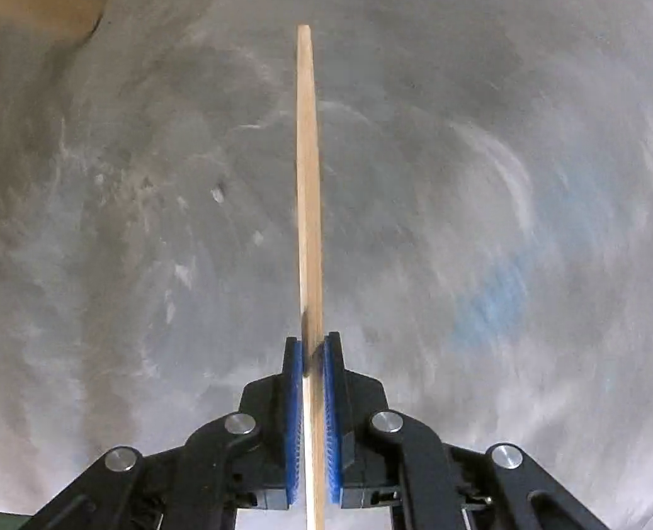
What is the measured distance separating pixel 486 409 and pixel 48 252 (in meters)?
0.32

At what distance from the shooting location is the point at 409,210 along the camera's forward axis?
204 mm

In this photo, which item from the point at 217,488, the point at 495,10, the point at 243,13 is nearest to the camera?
the point at 217,488

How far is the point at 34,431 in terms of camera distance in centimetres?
25.6

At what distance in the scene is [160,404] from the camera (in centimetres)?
23.2

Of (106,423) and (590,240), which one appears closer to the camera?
(590,240)

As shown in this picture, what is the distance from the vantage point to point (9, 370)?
9.77 inches

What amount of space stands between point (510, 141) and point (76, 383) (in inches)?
13.31

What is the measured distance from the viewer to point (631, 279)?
7.37 inches

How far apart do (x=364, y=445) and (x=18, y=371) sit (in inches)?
12.81

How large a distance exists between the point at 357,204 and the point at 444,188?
4.9cm

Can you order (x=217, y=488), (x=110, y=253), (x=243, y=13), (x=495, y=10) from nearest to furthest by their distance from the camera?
(x=217, y=488)
(x=495, y=10)
(x=243, y=13)
(x=110, y=253)

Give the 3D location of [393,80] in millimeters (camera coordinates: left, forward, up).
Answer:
(-39, 197, 102)

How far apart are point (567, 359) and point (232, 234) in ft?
0.70

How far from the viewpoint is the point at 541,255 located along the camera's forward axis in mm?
195

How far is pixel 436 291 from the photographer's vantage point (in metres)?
0.21

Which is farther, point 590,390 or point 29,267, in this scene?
point 29,267

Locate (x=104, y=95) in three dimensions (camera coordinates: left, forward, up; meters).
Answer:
(0.153, 0.218, 0.117)

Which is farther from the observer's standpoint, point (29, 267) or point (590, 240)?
point (29, 267)

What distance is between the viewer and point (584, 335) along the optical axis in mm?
195

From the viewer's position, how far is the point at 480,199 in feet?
0.65

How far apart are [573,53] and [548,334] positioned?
0.569ft

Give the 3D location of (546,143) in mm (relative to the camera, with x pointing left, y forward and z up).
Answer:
(-128, 189, 69)
